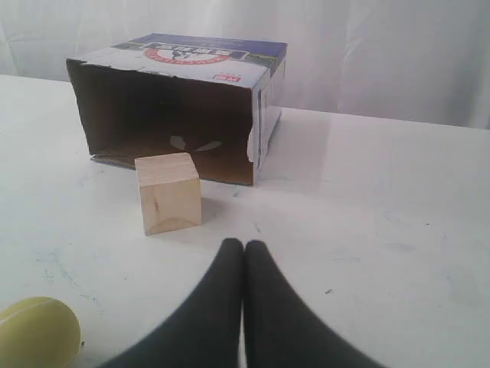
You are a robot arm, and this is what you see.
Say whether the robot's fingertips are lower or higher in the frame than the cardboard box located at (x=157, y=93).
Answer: The robot's fingertips are lower in the frame.
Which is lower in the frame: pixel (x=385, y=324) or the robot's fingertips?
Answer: In the frame, pixel (x=385, y=324) appears lower than the robot's fingertips.
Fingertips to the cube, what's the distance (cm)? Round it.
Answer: Estimated at 26 cm.
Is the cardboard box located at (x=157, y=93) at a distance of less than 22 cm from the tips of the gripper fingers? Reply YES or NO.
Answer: NO
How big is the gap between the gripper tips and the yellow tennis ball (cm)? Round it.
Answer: The yellow tennis ball is 19 cm away.
